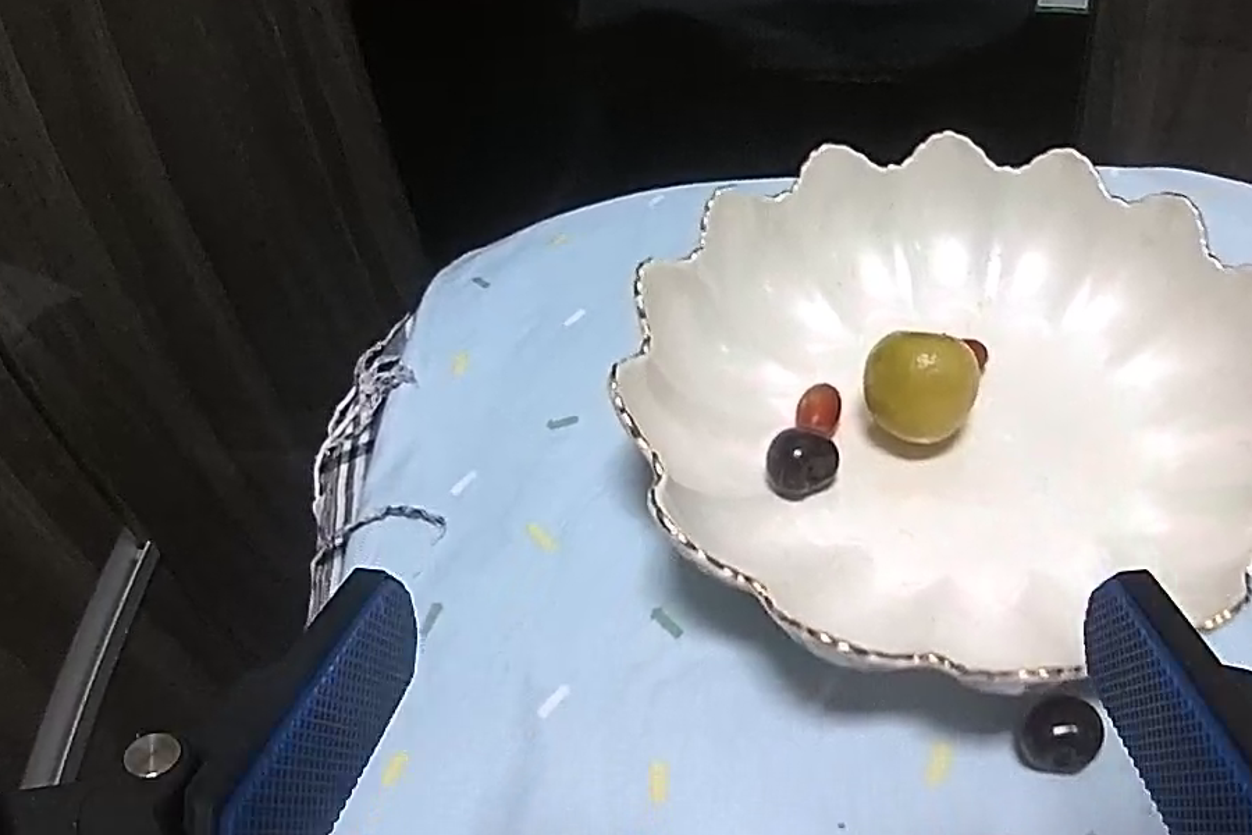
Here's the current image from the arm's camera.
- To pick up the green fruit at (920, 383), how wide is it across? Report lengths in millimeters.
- 46 millimeters.
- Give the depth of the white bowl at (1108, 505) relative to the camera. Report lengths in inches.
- 12.4 inches.
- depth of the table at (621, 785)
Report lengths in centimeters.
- 25.4 centimeters.
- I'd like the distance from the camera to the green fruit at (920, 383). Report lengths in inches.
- 12.7 inches.
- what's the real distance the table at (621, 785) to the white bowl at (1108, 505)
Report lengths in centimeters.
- 21.2 centimeters.
